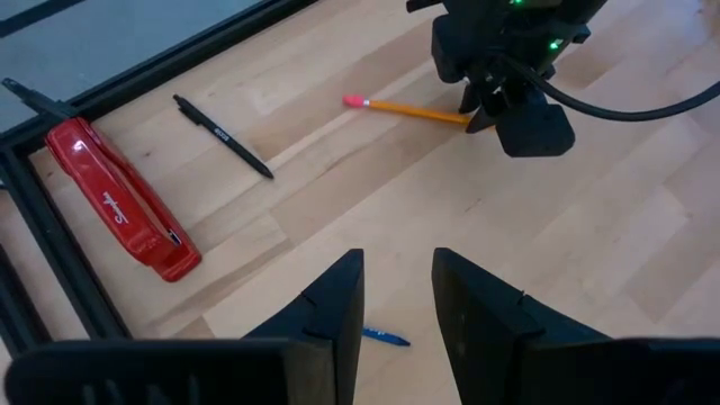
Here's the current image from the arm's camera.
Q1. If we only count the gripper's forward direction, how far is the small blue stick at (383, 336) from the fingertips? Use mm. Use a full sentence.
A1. The forward distance from the fingertips along the tool axis to the small blue stick at (383, 336) is 186 mm.

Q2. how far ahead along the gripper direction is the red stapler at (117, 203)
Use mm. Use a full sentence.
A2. The remaining forward travel before the fingers are even with the red stapler at (117, 203) is 192 mm.

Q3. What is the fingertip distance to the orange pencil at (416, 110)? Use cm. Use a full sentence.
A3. The separation between the fingertips and the orange pencil at (416, 110) measures 33.7 cm.

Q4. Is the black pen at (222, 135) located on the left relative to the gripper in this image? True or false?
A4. True.

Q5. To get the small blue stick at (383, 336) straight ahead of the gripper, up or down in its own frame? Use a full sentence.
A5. For pointing at the small blue stick at (383, 336), the required vertical shift in the end effector's frame is down.

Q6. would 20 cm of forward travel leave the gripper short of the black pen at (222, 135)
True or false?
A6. True.

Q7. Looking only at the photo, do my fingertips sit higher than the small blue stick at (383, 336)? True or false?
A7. True.

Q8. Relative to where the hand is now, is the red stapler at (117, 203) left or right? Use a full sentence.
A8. To grasp the red stapler at (117, 203), the jaws have to slide left.

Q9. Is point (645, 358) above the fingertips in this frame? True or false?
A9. False.

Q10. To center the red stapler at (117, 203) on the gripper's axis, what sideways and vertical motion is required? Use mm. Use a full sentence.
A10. Aligning the claw with the red stapler at (117, 203) in gripper coordinates takes 220 mm left and 47 mm down.

